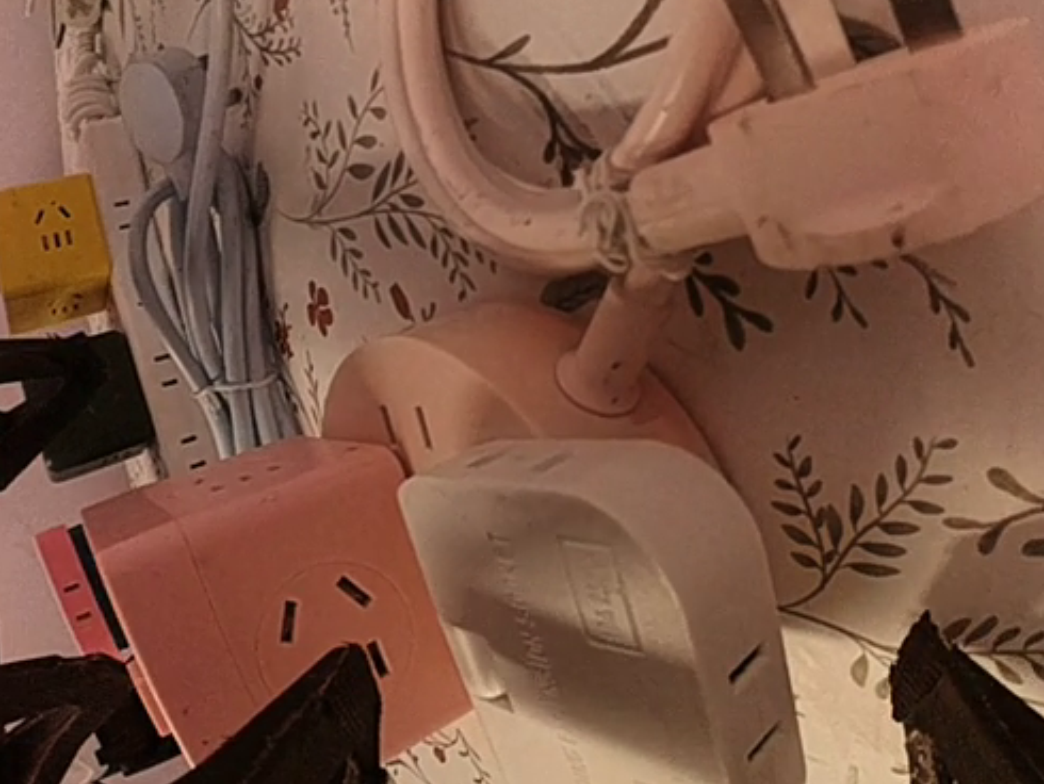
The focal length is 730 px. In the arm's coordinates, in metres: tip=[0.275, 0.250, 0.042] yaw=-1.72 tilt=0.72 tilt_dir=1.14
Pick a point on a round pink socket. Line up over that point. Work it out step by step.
Round pink socket: pixel (501, 388)
Spot straight below the gripper: (637, 687)
Offset right in the image ≈ -0.031 m
Offset up in the image ≈ 0.037 m
Image right, in the arm's axes = (cos(yaw), sin(yaw)) = (cos(-1.72), sin(-1.72)) = (-0.149, -0.989)
Image up, in the arm's axes = (-sin(yaw), cos(yaw)) = (0.989, -0.149)
Move = offset right × image right + offset up × image up = -0.031 × (-0.149, -0.989) + 0.037 × (0.989, -0.149) = (0.041, 0.025) m
Target = tip + move = (0.275, 0.250) + (0.041, 0.025) = (0.316, 0.275) m
Distance to move = √(0.041² + 0.025²) = 0.048 m
Lined up before the move (within 0.02 m)? 0.048 ≥ 0.02, so no
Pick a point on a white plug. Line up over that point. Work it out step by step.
White plug: pixel (604, 629)
Spot straight below the gripper: (637, 687)
Offset right in the image ≈ 0.004 m
Offset up in the image ≈ 0.020 m
Image right, in the arm's axes = (cos(yaw), sin(yaw)) = (cos(-1.72), sin(-1.72)) = (-0.149, -0.989)
Image up, in the arm's axes = (-sin(yaw), cos(yaw)) = (0.989, -0.149)
Move = offset right × image right + offset up × image up = 0.004 × (-0.149, -0.989) + 0.020 × (0.989, -0.149) = (0.019, -0.007) m
Target = tip + move = (0.275, 0.250) + (0.019, -0.007) = (0.294, 0.243) m
Distance to move = √(0.019² + (-0.007)²) = 0.02025 m
Lined up before the move (within 0.02 m)? 0.02025 ≥ 0.02, so no
